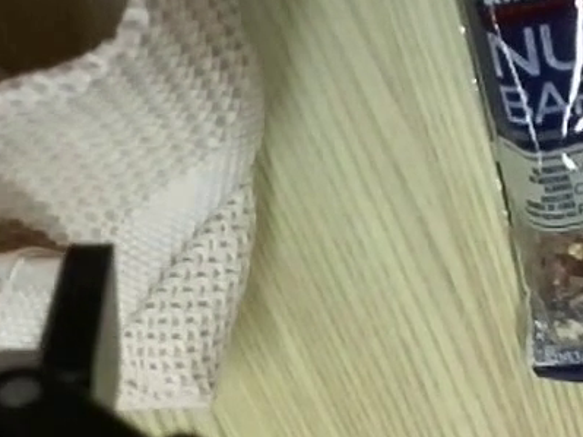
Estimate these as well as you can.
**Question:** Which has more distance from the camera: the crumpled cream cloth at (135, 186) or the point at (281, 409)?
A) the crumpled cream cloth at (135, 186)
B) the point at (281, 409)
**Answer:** B) the point at (281, 409)

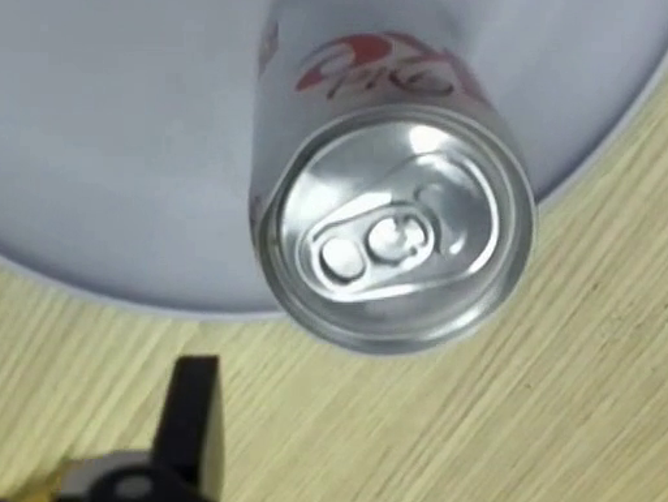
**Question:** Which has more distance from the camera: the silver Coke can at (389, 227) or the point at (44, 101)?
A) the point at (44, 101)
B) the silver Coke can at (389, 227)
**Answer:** A) the point at (44, 101)

